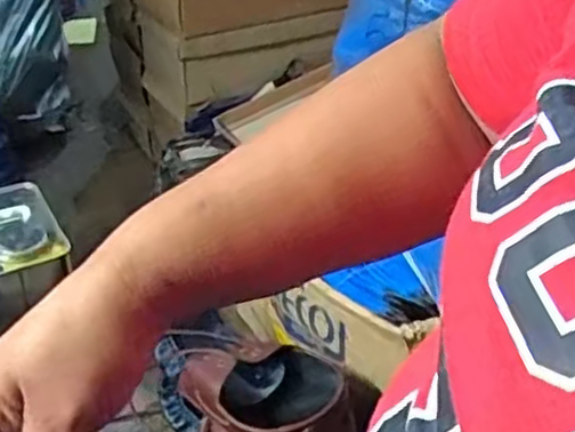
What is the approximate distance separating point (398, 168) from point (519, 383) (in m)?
0.186

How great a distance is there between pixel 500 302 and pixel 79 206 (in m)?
1.138

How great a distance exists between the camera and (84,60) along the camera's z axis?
67.11 inches

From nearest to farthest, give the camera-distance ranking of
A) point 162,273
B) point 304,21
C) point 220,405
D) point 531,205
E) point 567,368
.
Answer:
point 567,368 → point 531,205 → point 162,273 → point 220,405 → point 304,21

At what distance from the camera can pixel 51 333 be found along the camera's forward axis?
32.5 cm

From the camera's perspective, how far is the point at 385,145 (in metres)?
0.355

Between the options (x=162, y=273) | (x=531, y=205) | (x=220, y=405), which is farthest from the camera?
(x=220, y=405)

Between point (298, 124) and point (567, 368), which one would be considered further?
point (298, 124)

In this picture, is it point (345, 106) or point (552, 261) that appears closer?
point (552, 261)

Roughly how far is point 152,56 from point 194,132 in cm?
12.8

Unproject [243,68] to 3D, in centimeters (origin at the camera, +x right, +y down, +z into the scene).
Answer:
(-6.6, -22.3, 114.3)

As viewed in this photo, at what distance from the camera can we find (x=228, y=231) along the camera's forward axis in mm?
344

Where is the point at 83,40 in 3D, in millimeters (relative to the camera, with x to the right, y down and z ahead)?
(-481, -415, 1803)

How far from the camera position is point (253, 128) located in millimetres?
1165

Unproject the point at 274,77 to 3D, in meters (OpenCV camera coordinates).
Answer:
(-0.020, -0.215, 1.172)

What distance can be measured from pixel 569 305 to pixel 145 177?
1235mm

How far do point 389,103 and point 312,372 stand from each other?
0.516m

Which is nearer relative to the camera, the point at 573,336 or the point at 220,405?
the point at 573,336

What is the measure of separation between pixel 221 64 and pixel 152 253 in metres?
0.819

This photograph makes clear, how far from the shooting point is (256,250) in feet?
1.148

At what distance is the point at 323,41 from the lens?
1195 millimetres

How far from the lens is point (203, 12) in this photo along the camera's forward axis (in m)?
1.062

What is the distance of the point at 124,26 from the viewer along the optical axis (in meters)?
1.219
